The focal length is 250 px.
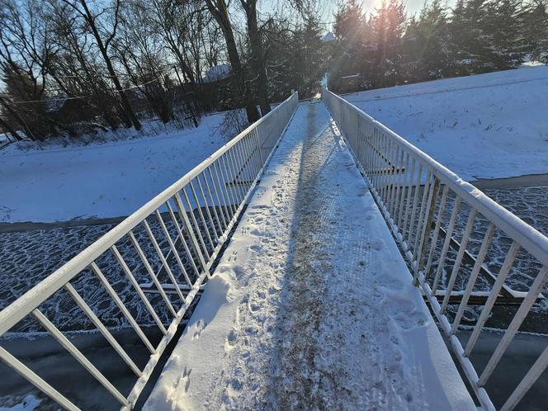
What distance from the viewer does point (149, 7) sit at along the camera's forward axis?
17.6m

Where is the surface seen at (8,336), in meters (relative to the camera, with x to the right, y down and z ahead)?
(-4.27, 2.10, 3.99)

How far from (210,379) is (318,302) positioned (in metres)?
1.12

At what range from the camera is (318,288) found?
8.38 ft

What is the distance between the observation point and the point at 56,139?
22.0 meters

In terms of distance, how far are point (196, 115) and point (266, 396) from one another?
24954 millimetres

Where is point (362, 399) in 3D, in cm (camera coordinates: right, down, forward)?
(60, 131, 168)

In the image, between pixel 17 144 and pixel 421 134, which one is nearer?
pixel 421 134

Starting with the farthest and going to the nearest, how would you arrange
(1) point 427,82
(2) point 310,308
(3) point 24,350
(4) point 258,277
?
(1) point 427,82
(3) point 24,350
(4) point 258,277
(2) point 310,308

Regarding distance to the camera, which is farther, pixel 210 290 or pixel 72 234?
pixel 72 234

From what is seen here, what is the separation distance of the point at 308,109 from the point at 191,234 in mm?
15360

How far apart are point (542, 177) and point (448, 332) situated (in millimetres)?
7852

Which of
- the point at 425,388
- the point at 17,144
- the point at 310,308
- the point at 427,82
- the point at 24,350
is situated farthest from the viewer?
the point at 17,144

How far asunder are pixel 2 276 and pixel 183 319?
566cm

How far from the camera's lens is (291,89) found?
92.6ft

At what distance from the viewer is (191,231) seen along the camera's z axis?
2562 mm

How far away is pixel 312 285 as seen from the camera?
2600mm

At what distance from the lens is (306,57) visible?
1325 centimetres

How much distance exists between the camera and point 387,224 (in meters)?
3.46

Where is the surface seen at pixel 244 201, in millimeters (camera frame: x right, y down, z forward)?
(-528, -67, 4465)

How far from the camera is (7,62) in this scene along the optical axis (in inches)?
850

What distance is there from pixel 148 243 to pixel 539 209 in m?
8.62
